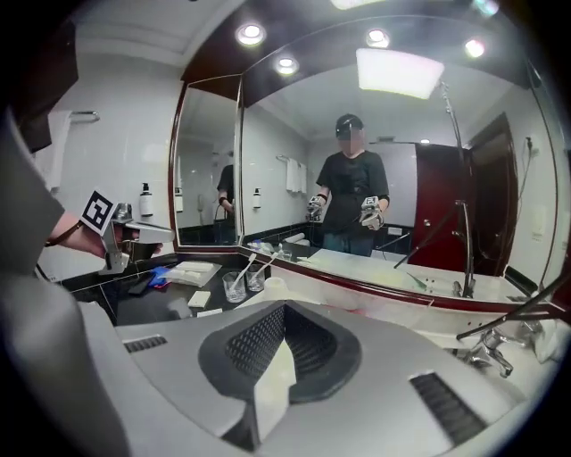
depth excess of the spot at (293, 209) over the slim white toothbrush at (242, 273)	1192 mm
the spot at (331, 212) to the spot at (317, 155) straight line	1173 mm
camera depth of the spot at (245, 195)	1032 mm
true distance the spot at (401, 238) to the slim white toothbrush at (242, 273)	2540 mm
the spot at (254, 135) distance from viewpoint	1012 mm
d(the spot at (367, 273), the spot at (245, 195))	1005 mm
